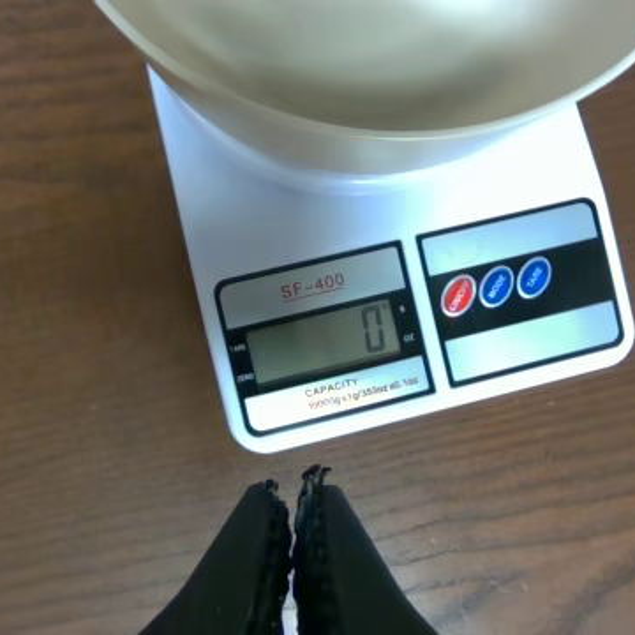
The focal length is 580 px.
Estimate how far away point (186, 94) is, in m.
0.135
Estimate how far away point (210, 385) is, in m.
0.213
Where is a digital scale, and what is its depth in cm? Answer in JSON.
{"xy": [411, 293], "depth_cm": 20.2}
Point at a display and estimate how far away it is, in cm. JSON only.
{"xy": [334, 341], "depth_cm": 20.0}
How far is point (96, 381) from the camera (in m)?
0.212
